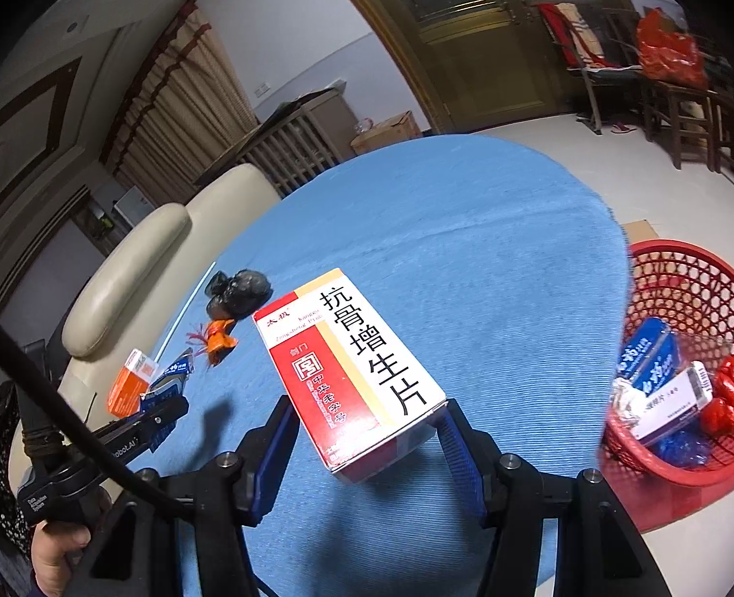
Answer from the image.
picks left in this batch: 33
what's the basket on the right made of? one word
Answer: Plastic
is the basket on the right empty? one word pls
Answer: No
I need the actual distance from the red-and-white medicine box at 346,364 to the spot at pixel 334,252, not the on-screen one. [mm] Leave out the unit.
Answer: 295
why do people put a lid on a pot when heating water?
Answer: A lid keeps the heat in, so the water boils faster.
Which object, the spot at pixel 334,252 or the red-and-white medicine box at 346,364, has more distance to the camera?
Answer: spot at pixel 334,252
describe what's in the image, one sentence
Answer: A gripper holds a red, white and yellow box with Chinese text over a table with a blue cloth, with a few small items on the left and a red basket of packages on the right.
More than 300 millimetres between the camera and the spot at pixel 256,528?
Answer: No
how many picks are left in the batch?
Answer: There are 33 picks left in the batch.
